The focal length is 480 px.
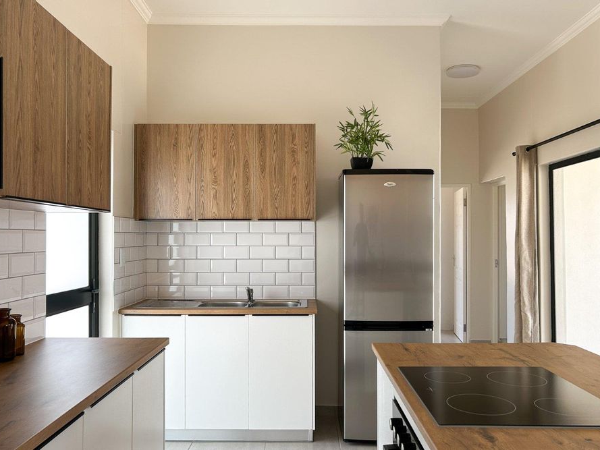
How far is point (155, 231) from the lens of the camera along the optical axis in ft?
12.4

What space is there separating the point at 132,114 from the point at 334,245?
6.00 ft

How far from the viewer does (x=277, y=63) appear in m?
3.85

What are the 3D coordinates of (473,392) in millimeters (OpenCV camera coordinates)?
(552, 533, 1510)

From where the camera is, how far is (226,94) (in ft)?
12.6

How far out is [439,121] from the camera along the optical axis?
379cm

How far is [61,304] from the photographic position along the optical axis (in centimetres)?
271

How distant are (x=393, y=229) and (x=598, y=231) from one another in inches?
75.3

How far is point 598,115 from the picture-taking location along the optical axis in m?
3.46

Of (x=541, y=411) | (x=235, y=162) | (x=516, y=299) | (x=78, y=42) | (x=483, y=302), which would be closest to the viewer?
(x=541, y=411)

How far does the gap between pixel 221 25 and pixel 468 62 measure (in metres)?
2.38

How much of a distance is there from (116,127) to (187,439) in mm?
2198

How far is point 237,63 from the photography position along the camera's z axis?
12.7 feet

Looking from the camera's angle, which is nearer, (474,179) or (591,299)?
(591,299)

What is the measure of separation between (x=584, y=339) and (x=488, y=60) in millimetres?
2686

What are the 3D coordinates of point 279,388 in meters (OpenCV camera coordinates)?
(-0.14, 1.11, 3.23)

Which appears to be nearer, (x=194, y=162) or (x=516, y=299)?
(x=194, y=162)

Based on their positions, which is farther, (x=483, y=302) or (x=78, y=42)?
(x=483, y=302)

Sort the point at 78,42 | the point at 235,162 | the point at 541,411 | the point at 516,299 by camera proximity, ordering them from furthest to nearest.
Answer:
the point at 516,299 → the point at 235,162 → the point at 78,42 → the point at 541,411

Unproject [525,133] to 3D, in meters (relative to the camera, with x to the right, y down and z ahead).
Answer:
(2.21, -0.90, 4.64)

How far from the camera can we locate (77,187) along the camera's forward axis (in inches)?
79.9

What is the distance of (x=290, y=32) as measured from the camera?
384 cm

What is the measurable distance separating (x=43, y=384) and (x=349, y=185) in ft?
7.18
